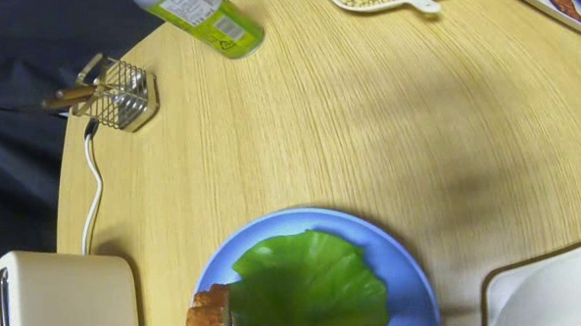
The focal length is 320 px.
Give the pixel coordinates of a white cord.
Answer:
[99, 188]

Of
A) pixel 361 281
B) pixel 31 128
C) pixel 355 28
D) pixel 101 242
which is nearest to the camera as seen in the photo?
pixel 361 281

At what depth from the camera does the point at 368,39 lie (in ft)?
0.95

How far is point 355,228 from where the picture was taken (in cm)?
21.3

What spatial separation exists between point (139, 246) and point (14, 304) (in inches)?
7.36

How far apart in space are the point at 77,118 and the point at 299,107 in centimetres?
54.9

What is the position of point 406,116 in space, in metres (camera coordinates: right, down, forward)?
(0.095, -0.048, 0.251)

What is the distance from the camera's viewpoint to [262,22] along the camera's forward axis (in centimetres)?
37.4

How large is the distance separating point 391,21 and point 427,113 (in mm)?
121

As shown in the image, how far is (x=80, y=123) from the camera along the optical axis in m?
0.58

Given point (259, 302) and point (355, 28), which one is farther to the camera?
point (355, 28)

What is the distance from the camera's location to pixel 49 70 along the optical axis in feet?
2.26

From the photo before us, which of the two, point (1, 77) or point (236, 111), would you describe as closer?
point (236, 111)

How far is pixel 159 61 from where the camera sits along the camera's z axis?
1.562 ft

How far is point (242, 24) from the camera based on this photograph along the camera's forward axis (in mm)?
325

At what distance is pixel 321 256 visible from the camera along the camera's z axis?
0.22 meters

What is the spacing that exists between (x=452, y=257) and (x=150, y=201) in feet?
1.13

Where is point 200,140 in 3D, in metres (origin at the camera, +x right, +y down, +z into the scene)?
(-0.102, -0.032, 0.363)
